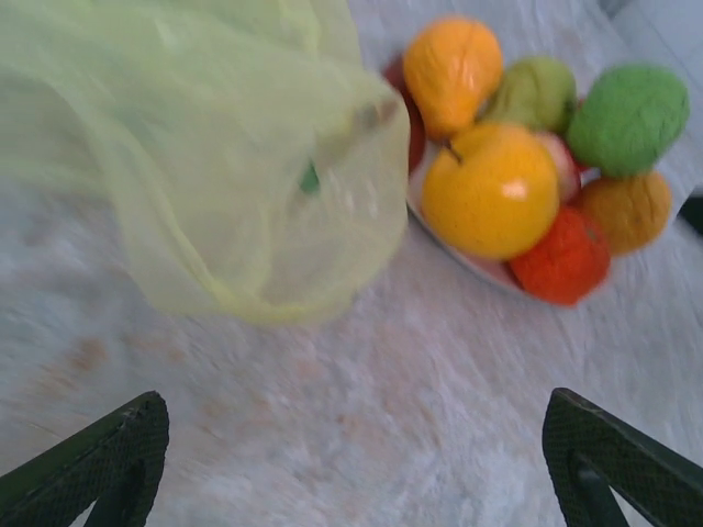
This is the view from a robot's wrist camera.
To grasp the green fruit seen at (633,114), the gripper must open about 5.9 cm.
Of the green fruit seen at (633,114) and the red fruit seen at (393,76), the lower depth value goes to the green fruit.
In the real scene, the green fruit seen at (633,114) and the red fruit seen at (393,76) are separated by 16.6 cm, point to point.
